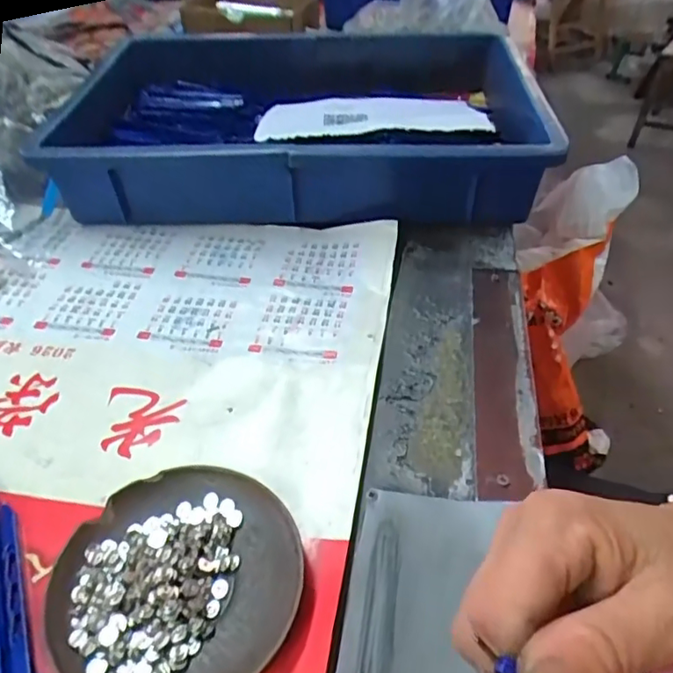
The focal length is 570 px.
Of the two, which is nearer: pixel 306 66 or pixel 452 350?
pixel 452 350

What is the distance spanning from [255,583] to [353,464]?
84 mm

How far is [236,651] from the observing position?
0.248 metres

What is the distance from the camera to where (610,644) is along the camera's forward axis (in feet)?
0.541

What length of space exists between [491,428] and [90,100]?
0.454 m

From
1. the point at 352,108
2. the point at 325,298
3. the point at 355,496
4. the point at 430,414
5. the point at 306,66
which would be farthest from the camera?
the point at 306,66

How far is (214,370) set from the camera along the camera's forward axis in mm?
379

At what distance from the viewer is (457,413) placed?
348 millimetres

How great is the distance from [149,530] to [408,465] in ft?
0.469

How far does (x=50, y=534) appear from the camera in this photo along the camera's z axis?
0.301 m

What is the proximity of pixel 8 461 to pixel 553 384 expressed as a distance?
2.305 ft

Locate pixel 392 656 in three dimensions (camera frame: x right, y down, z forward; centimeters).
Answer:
(2.4, 13.8, 24.6)

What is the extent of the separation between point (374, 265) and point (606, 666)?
12.63 inches

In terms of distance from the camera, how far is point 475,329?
1.329 ft

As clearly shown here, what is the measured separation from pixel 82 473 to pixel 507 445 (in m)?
0.244

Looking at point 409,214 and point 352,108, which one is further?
point 352,108

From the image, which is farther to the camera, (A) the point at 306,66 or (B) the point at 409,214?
(A) the point at 306,66

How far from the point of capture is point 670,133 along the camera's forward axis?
80.87 inches

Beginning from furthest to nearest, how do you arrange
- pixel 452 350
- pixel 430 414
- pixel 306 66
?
pixel 306 66 → pixel 452 350 → pixel 430 414

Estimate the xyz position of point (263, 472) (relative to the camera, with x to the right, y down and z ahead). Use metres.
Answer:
(-0.042, 0.077, 0.323)

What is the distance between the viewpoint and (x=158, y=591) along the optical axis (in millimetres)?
260

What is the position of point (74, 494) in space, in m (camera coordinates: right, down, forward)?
(-0.145, 0.087, 0.315)

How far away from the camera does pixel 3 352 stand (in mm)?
397
